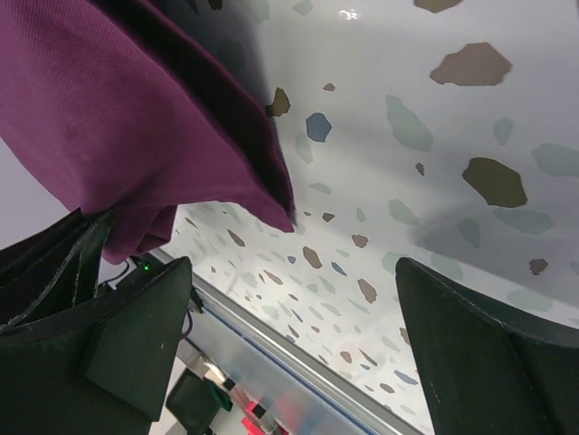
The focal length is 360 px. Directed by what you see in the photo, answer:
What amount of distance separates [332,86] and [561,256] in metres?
0.096

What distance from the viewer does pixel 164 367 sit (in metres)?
0.118

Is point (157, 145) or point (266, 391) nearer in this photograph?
point (157, 145)

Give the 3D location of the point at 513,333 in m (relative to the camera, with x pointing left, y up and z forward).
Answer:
(-0.044, -0.022, 0.072)

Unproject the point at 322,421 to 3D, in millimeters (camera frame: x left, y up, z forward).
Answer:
(-37, -287, 511)

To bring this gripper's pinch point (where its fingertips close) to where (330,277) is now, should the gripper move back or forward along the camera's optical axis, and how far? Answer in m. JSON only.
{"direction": "forward", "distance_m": 0.078}

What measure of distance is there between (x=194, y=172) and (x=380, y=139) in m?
0.113

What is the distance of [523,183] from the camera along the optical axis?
0.353 feet

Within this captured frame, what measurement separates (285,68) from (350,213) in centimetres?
7.1

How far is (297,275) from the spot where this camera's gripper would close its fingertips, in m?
0.112

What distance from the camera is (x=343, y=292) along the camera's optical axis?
23.0 centimetres

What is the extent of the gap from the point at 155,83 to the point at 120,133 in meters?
0.035

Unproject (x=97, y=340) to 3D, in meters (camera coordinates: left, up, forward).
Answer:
(0.045, -0.026, 0.079)

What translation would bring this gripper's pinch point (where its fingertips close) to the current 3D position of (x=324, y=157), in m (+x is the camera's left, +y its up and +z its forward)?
(-0.014, 0.047, 0.009)

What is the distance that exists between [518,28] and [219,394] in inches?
84.81

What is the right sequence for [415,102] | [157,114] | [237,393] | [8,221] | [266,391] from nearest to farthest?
[415,102] → [157,114] → [8,221] → [266,391] → [237,393]

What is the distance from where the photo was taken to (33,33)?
0.132 metres

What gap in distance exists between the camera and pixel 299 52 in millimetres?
130

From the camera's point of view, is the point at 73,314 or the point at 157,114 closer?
the point at 73,314

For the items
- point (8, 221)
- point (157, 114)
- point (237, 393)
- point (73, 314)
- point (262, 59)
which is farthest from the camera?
point (237, 393)

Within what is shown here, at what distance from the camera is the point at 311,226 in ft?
0.666

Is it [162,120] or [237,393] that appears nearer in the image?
[162,120]

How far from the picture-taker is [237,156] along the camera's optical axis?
17.6 centimetres

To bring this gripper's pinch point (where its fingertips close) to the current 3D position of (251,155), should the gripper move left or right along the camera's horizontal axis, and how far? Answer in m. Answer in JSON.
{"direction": "left", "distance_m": 0.022}

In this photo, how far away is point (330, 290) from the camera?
0.240 metres

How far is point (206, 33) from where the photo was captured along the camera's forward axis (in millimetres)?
157

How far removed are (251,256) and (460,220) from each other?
191 mm
